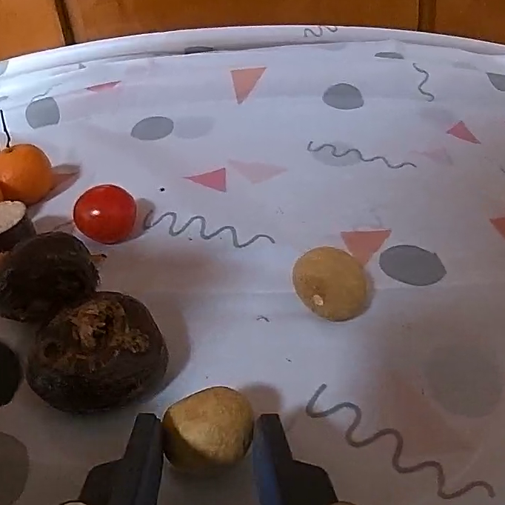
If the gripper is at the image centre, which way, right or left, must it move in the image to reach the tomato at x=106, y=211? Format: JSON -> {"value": "left"}
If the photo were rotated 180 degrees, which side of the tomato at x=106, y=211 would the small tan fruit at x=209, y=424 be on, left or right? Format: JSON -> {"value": "left"}
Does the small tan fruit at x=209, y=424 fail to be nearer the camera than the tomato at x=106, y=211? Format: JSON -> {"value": "no"}
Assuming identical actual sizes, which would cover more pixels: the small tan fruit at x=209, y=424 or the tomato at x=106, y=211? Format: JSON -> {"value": "the small tan fruit"}
